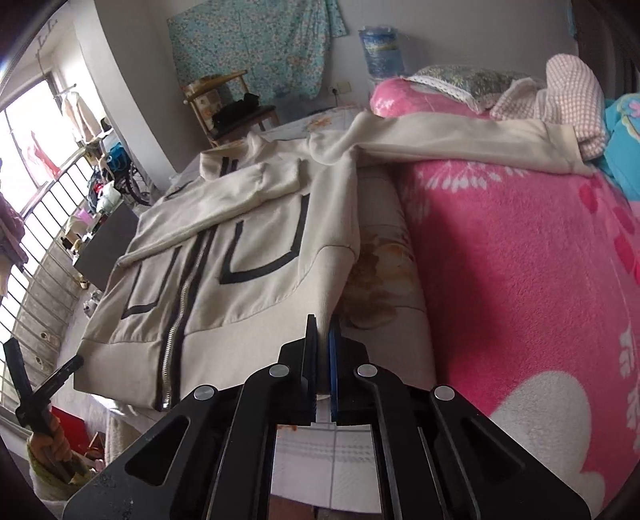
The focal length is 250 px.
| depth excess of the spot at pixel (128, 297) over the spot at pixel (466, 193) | 7cm. |
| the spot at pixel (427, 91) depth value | 42cm. |
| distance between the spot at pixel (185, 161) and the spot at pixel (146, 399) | 177cm. |
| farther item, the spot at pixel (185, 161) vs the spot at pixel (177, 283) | The spot at pixel (185, 161). |
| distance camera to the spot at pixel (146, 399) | 17cm. |
